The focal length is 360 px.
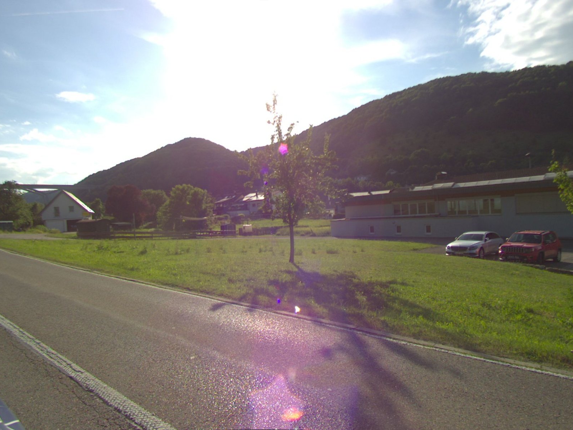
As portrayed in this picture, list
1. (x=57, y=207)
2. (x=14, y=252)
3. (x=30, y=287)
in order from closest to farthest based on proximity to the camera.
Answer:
(x=30, y=287) → (x=14, y=252) → (x=57, y=207)

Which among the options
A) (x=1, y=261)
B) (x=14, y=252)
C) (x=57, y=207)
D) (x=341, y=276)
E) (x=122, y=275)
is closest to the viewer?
(x=122, y=275)

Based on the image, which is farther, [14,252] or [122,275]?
[14,252]

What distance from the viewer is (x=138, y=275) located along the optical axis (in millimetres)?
9658

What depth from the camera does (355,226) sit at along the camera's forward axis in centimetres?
4230

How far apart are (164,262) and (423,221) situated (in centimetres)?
2962

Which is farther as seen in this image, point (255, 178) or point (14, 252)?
point (14, 252)

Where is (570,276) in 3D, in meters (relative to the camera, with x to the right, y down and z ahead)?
(11.58, 2.44, 15.32)

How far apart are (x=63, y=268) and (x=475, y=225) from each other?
34.1 metres

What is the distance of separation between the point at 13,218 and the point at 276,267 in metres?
64.2

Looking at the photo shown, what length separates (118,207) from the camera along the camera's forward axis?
3012 inches

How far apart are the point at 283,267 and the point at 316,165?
4.09 metres

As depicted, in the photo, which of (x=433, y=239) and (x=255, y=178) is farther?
(x=433, y=239)

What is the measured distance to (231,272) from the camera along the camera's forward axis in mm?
11461

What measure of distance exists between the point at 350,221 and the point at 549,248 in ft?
80.0

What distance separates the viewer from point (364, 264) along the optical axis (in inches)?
593

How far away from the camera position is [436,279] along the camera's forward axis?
11592 millimetres

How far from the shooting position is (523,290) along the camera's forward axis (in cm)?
969

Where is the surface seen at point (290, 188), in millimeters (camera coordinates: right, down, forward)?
(147, -1000, 13827)

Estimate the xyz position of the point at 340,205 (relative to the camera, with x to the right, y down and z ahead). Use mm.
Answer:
(6932, -1244, 47012)

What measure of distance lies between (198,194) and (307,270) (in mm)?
55792

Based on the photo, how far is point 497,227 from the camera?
33.8m

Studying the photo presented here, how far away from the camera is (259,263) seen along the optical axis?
14249mm
